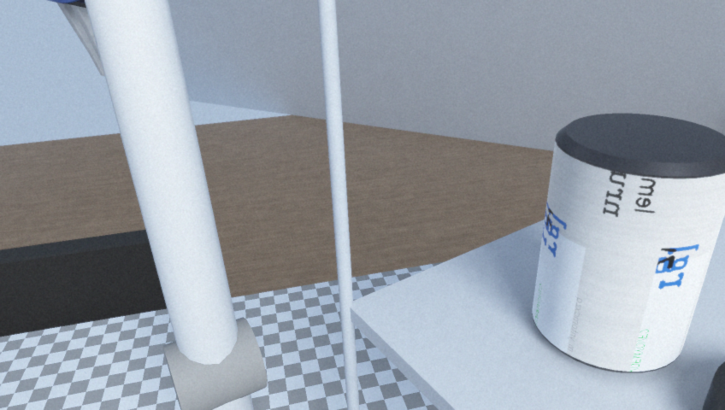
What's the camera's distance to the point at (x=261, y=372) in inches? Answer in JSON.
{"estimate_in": 15.9}
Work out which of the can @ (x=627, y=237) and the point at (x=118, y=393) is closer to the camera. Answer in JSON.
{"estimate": "can @ (x=627, y=237)"}
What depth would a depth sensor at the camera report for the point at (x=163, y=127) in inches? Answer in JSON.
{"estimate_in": 12.7}
